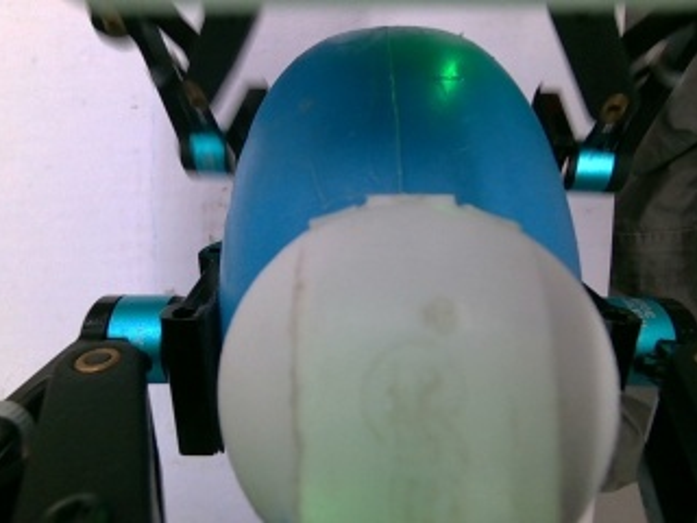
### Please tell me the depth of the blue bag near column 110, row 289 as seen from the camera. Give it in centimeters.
not found

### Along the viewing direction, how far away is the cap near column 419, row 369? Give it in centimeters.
5.5 cm

